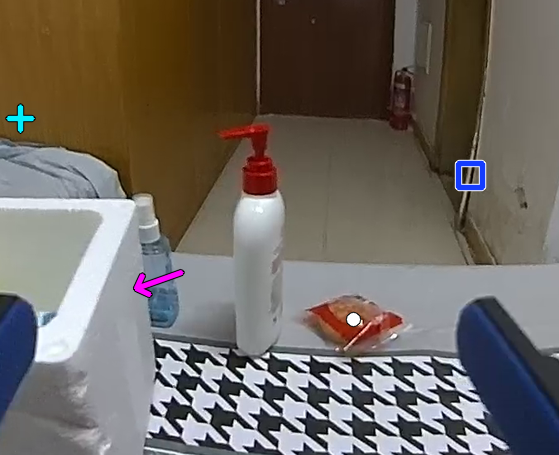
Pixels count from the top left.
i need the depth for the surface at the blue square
The range from the camera to the surface at the blue square is 2.11 meters.
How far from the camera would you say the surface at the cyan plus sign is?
The camera depth at the surface at the cyan plus sign is 1.45 meters.
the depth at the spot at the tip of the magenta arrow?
Measured from the camera, the spot at the tip of the magenta arrow is 0.34 meters away.
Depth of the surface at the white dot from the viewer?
The z-distance from the camera to the surface at the white dot is 0.45 meters.
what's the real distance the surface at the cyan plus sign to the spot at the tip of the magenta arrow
The direct distance between the surface at the cyan plus sign and the spot at the tip of the magenta arrow works out to 1.39 meters.
